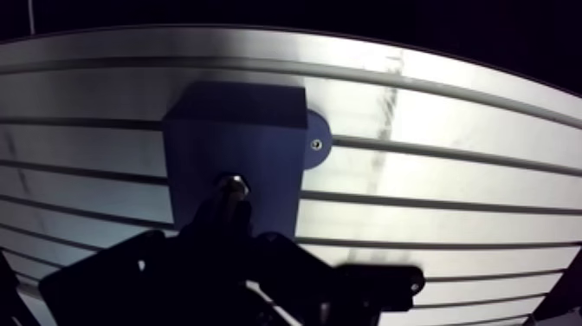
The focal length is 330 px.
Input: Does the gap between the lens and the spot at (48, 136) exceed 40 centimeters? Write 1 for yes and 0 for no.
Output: 0
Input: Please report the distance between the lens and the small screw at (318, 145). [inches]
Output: 9.2 inches
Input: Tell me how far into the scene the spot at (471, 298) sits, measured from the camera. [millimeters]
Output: 342 millimeters
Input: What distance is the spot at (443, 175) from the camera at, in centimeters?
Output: 25.1 centimeters
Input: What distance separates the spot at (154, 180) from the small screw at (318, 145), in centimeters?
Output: 14.0 centimeters
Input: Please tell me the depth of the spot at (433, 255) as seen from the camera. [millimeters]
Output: 300 millimeters
